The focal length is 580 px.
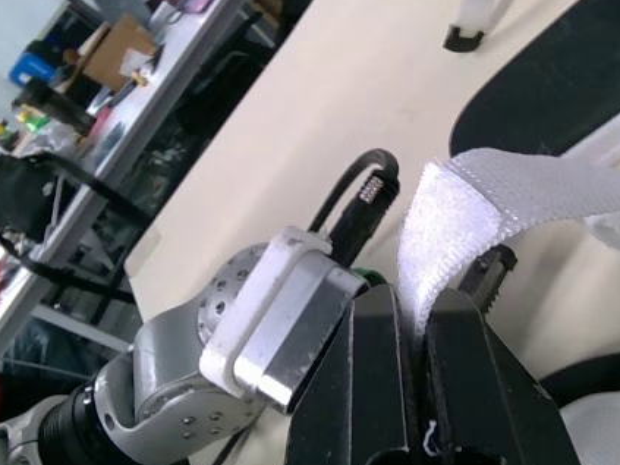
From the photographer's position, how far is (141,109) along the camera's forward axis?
1.222m

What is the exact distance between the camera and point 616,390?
0.174 metres

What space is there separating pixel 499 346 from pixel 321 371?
0.024 metres

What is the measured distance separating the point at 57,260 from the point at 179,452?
1042mm

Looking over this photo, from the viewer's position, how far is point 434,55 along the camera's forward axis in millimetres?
401

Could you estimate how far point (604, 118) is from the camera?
0.741ft

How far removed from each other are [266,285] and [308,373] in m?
0.027

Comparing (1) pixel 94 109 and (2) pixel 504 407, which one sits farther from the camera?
(1) pixel 94 109

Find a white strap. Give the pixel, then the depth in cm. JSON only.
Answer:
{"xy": [499, 203], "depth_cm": 8.2}

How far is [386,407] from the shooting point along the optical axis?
0.065m

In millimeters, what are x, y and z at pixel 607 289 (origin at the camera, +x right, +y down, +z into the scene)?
(116, 22, 211)

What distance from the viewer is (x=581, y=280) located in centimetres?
22.2

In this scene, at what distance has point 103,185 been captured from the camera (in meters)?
1.211

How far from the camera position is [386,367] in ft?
0.232

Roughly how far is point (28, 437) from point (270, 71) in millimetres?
490

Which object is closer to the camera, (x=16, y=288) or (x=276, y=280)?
(x=276, y=280)

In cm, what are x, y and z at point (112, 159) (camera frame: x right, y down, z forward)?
(-39.9, -14.8, 121.6)

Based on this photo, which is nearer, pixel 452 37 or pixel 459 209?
pixel 459 209
